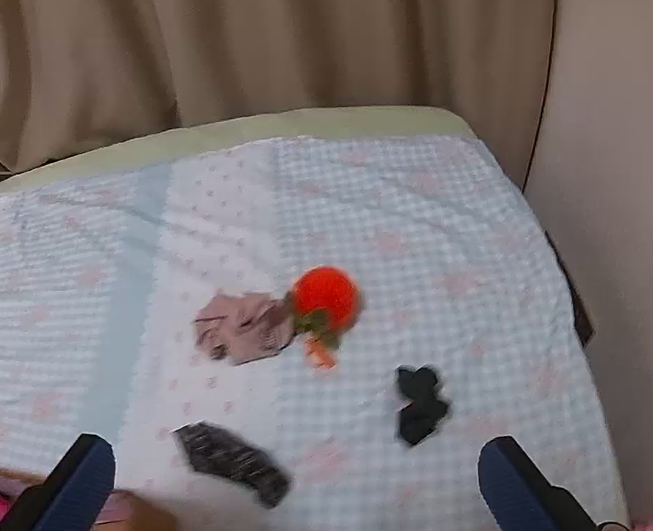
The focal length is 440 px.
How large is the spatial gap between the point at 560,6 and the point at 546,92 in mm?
200

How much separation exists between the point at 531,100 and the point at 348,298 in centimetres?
67.8

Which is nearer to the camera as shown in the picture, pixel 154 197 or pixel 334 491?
pixel 334 491

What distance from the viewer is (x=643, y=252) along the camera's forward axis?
53.1 cm

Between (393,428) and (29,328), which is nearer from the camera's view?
(393,428)

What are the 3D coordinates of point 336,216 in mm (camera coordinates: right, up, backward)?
(15, 68, -604)

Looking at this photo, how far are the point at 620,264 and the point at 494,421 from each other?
1.304 feet

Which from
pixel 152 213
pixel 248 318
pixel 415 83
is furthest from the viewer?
pixel 415 83

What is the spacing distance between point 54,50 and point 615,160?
3.463 feet

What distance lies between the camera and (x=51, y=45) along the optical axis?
0.670 metres

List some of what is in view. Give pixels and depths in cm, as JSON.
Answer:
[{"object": "crumpled pink cloth", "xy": [239, 329], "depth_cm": 45.8}]

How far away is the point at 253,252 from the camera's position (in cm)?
57.4

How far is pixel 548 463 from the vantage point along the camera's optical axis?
0.354m

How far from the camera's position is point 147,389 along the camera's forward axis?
450 mm

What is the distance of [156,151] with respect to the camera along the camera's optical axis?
0.782 m

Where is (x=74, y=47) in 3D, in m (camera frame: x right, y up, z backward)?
(-0.489, 0.458, -0.686)

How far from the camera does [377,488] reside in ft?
1.186

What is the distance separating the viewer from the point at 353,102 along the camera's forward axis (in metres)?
0.900
